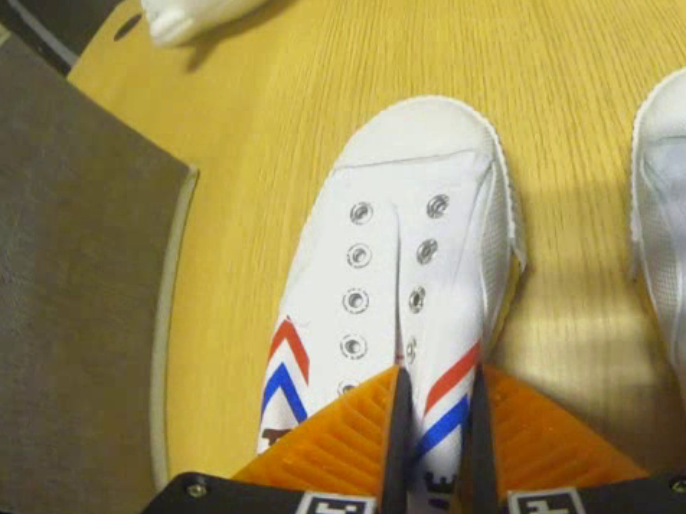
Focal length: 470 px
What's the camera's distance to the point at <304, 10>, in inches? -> about 13 in
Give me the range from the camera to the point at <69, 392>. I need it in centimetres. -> about 21 cm
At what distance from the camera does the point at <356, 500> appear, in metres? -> about 0.08 m
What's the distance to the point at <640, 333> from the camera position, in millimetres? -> about 153 mm
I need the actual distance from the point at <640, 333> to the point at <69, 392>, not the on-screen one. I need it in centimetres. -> about 27 cm
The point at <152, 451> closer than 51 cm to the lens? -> yes
